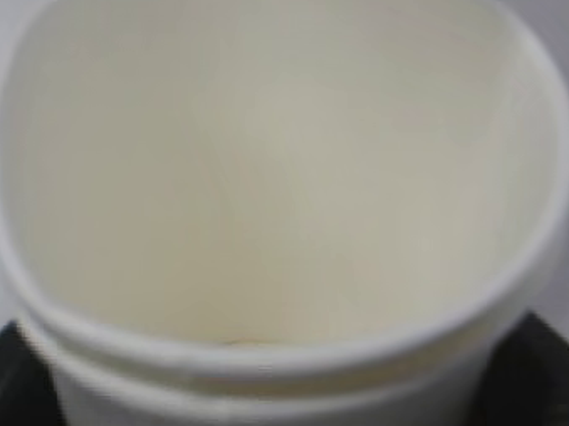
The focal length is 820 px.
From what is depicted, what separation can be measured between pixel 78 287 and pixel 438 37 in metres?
0.059

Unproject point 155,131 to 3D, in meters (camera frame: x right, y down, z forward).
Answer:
(-0.018, -0.012, 0.116)

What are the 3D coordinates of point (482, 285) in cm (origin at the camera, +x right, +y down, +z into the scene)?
(2.4, 0.9, 9.9)

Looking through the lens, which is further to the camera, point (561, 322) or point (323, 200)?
point (561, 322)

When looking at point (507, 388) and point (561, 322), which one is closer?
point (507, 388)

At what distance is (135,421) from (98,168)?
0.044 meters

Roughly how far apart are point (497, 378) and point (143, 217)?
56mm

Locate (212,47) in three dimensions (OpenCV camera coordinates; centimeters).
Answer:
(-1.0, -2.3, 11.3)

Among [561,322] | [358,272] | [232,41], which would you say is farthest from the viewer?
[561,322]

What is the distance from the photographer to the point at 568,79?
11.84 inches

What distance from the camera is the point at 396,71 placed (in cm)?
11.0

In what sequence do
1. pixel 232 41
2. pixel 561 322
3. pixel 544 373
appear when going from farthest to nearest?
pixel 561 322 → pixel 232 41 → pixel 544 373

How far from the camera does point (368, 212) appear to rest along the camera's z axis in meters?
0.126

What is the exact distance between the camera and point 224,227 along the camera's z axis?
0.447ft

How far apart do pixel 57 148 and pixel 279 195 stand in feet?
0.136

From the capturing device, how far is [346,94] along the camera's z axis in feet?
0.382

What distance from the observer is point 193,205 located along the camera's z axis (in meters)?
0.130

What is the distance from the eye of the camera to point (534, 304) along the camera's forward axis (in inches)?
8.72

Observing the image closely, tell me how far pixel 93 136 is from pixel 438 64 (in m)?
0.046

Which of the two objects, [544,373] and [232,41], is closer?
[544,373]

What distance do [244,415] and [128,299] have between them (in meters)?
0.064

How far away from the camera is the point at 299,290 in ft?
0.480

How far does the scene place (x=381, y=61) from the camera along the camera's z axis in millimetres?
111
